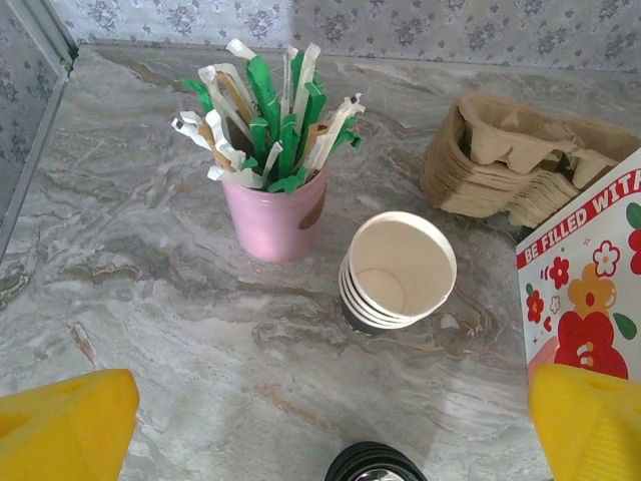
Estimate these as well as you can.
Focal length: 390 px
Let me check the distance from pixel (231,179) to pixel (503,361). In inches, please. Just the number. 14.2
Let me check the distance from pixel (440,353) to pixel (165,383). In inches, please. Just the number. 11.8
Let me check the distance from pixel (10,294) to pixel (184,201). In inches, please. Just the number. 8.5
depth from camera for pixel (231,179)
In inches, please. Just the number. 11.2
Which of pixel (235,64) and pixel (503,361) is at the front, depth-wise? pixel (503,361)
